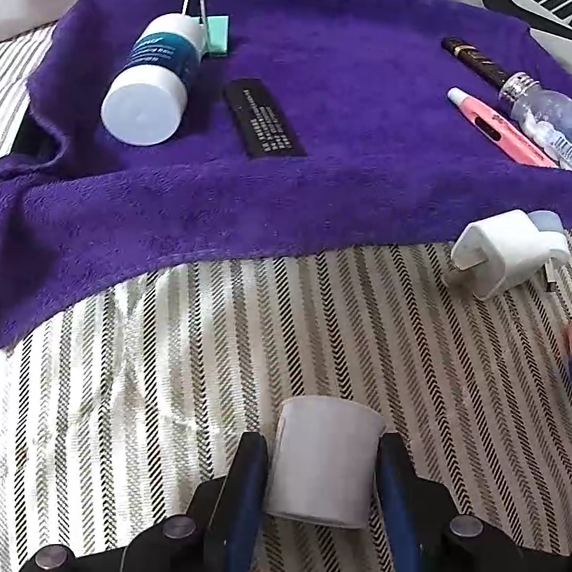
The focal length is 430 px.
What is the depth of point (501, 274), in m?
0.149
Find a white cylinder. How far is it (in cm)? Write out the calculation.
Position in the image: (324, 455)
Edges: (313, 523), (336, 398)
Span in the image = sqrt((336 - 313)^2 + (523 - 398)^2) = 127 px
True span ≈ 3.3 cm
Depth = focal length * true span / span in the image = 430 * 3.3 / 127 = 11.2 cm
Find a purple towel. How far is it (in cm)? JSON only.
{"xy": [80, 212], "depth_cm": 11.6}
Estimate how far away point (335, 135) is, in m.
0.188
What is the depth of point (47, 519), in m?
0.104
